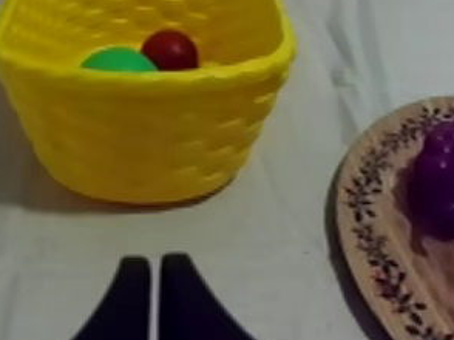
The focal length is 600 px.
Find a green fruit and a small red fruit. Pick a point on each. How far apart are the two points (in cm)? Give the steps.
Green fruit: pixel (121, 54), depth ≈ 42.5 cm
Small red fruit: pixel (170, 50), depth ≈ 45.0 cm
Offset in the image plane ≈ 3.7 cm
Depth offset = 45.0 - 42.5 = 2.5 cm
Total distance = √(offset in the image plane² + depth offset²) = √(3.7² + 2.5²) = 4.5 cm
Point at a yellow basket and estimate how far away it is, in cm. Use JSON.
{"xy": [142, 136], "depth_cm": 33.1}
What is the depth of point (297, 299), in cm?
32.0
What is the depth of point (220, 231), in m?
0.366
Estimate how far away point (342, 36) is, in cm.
54.0
